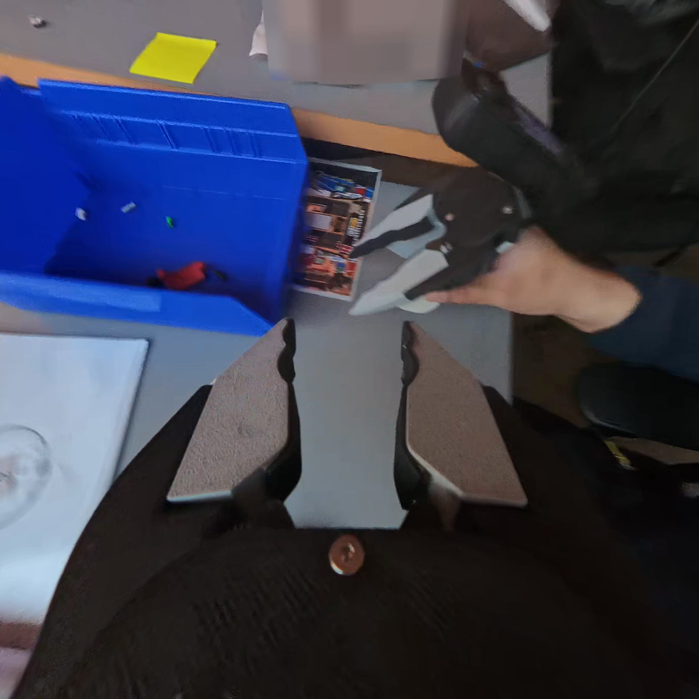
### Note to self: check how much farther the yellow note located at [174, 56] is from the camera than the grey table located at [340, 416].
7.0 centimetres

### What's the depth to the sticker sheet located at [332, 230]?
35.6 centimetres

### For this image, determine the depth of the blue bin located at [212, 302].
21.7 centimetres

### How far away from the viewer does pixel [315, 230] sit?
35.6 centimetres

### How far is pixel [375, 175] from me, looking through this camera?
38.7 centimetres

